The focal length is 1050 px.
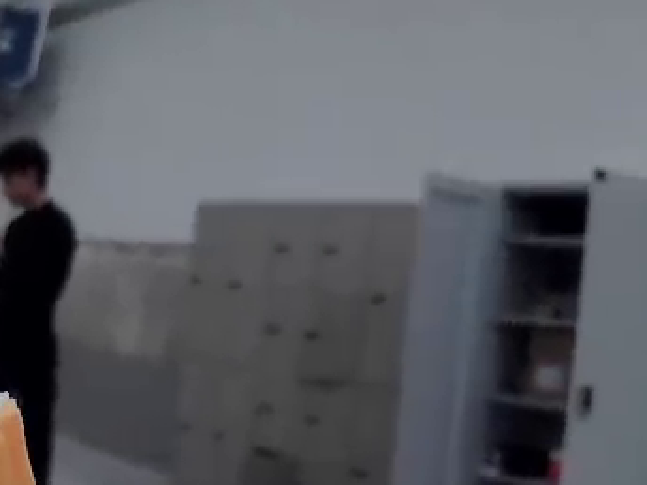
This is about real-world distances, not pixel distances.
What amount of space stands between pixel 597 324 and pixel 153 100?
3.656 metres

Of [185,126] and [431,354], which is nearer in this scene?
[431,354]

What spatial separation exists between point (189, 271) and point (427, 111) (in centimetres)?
167.8

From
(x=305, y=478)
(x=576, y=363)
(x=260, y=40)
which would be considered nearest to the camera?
(x=576, y=363)

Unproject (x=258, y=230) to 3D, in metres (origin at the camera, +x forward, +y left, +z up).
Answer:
(5.392, 0.335, 0.063)

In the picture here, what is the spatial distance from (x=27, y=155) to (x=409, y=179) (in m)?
1.958

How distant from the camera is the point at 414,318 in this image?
4237 mm

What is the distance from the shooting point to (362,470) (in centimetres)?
469.6

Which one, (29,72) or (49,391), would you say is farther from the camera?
(29,72)

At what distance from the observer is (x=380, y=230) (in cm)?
478.7

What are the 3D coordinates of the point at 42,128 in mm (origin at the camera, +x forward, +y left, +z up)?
(7278, 2057, 829)

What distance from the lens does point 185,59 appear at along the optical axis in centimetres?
627.5

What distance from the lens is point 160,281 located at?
6124 millimetres

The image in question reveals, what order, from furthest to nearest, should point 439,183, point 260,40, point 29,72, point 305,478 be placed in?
point 29,72
point 260,40
point 305,478
point 439,183

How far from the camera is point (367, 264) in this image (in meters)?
4.814

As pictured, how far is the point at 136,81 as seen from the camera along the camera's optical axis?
6.587 metres

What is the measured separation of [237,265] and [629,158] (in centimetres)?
219.1

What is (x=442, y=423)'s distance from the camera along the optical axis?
432.9 centimetres

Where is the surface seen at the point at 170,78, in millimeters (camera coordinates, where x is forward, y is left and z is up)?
(6349, 960, 1021)

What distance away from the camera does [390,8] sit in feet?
17.073

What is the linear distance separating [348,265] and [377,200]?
1.270ft

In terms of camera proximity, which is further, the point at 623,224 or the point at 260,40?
the point at 260,40

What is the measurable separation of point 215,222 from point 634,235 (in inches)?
102.11
